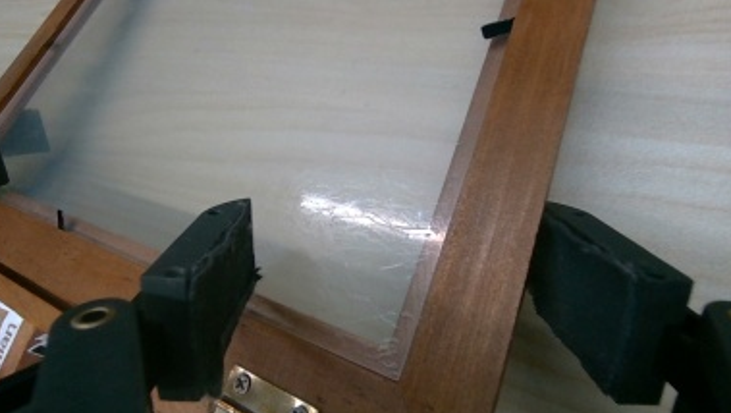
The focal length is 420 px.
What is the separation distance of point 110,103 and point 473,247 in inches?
8.68

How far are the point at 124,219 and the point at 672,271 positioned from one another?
0.673ft

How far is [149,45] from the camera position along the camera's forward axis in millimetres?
226

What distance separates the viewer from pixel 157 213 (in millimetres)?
187

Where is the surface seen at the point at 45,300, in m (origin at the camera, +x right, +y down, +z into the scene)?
(-0.083, 0.024, 0.106)

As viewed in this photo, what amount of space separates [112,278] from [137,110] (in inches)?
5.55

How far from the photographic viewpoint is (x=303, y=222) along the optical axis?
0.156m

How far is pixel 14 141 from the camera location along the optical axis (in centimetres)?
20.7

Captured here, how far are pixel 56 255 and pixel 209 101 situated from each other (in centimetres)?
9.7

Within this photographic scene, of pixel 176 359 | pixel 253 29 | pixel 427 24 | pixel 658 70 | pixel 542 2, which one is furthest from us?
pixel 253 29

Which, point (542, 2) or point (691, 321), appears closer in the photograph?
point (691, 321)

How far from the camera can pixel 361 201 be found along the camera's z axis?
0.150 m

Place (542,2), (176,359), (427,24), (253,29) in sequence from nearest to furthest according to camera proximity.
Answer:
1. (176,359)
2. (542,2)
3. (427,24)
4. (253,29)

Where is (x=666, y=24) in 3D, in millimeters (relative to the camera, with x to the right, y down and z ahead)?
(92, -56, 130)

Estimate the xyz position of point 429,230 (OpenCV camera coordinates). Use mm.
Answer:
(21, 8, 137)

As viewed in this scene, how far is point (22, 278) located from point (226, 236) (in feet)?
0.321

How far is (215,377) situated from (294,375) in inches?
0.87

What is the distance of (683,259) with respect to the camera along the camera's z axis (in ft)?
0.368

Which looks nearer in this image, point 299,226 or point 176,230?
point 299,226

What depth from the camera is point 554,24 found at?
0.093 metres

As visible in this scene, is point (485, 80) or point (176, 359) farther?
point (485, 80)

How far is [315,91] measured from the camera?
0.566ft

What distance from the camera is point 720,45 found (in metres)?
0.123
